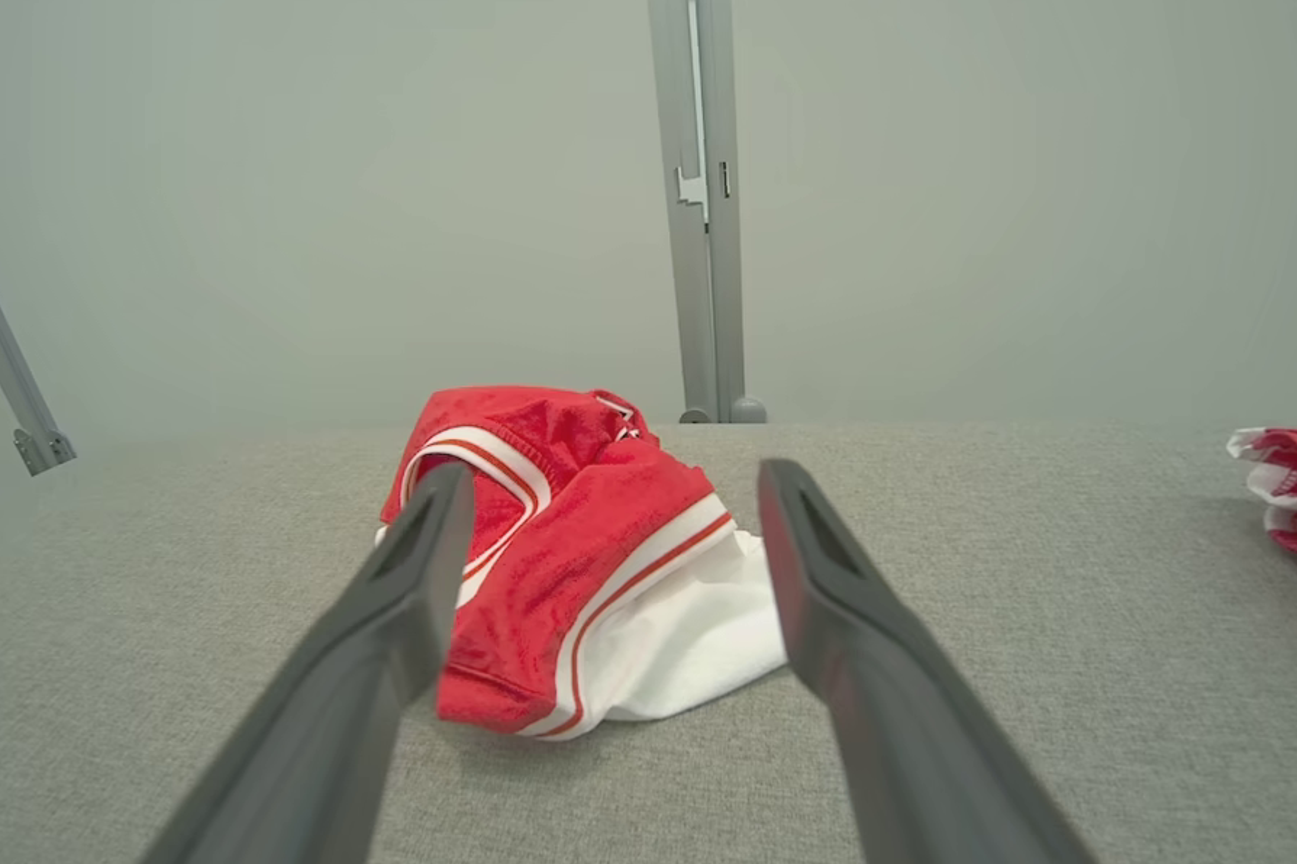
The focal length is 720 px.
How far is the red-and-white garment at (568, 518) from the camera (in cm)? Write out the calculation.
Real span ≈ 13.5 cm
Opposite edges: (539, 388), (613, 718)
Apparent span = sqrt((613 - 539)^2 + (718 - 388)^2) = 338 px
Depth = focal length * real span / apparent span = 720 * 13.5 / 338 = 28.8 cm
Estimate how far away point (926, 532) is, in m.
0.34
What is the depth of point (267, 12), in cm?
74.6
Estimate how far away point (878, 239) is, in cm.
70.8
